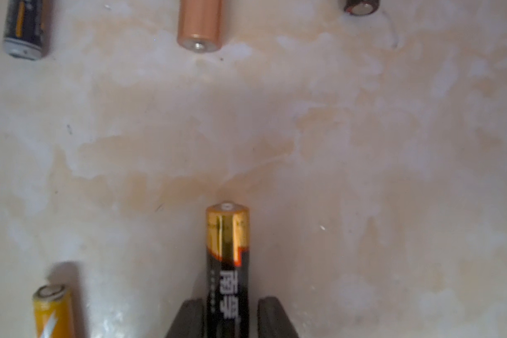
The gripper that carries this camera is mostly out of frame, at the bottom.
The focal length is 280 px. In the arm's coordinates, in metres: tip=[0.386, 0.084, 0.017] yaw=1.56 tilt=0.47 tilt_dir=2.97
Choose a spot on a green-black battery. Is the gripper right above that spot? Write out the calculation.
Green-black battery: pixel (24, 30)
Spot straight below the gripper: (229, 322)
Offset right in the image: about -0.063 m
Offset up in the image: about 0.086 m
Image right, in the arm's axes = (cos(yaw), sin(yaw)) = (cos(1.56), sin(1.56)) = (0.011, 1.000)
Image up, in the arm's axes = (-sin(yaw), cos(yaw)) = (-1.000, 0.011)
Move = offset right * image right + offset up * image up = -0.063 * (0.011, 1.000) + 0.086 * (-1.000, 0.011) = (-0.087, -0.062) m
Goal = tip + move = (0.386, 0.084) + (-0.087, -0.062) = (0.299, 0.022) m
Distance to move = sqrt((-0.087)^2 + (-0.062)^2) = 0.107 m
Lined up (within 0.02 m)? 0.107 >= 0.02, so no
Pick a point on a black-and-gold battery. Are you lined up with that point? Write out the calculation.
Black-and-gold battery: pixel (226, 215)
Spot straight below the gripper: (229, 322)
Offset right in the image: about -0.001 m
Offset up in the image: about 0.035 m
Image right, in the arm's axes = (cos(yaw), sin(yaw)) = (cos(1.56), sin(1.56)) = (0.011, 1.000)
Image up, in the arm's axes = (-sin(yaw), cos(yaw)) = (-1.000, 0.011)
Move = offset right * image right + offset up * image up = -0.001 * (0.011, 1.000) + 0.035 * (-1.000, 0.011) = (-0.035, -0.001) m
Goal = tip + move = (0.386, 0.084) + (-0.035, -0.001) = (0.351, 0.083) m
Distance to move = sqrt((-0.035)^2 + (-0.001)^2) = 0.035 m
Lined up (within 0.02 m)? 0.035 >= 0.02, so no
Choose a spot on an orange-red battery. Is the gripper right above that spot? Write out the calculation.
Orange-red battery: pixel (52, 297)
Spot straight below the gripper: (229, 322)
Offset right in the image: about -0.056 m
Offset up in the image: about 0.010 m
Image right, in the arm's axes = (cos(yaw), sin(yaw)) = (cos(1.56), sin(1.56)) = (0.011, 1.000)
Image up, in the arm's axes = (-sin(yaw), cos(yaw)) = (-1.000, 0.011)
Move = offset right * image right + offset up * image up = -0.056 * (0.011, 1.000) + 0.010 * (-1.000, 0.011) = (-0.011, -0.056) m
Goal = tip + move = (0.386, 0.084) + (-0.011, -0.056) = (0.375, 0.028) m
Distance to move = sqrt((-0.011)^2 + (-0.056)^2) = 0.057 m
Lined up (within 0.02 m)? 0.057 >= 0.02, so no
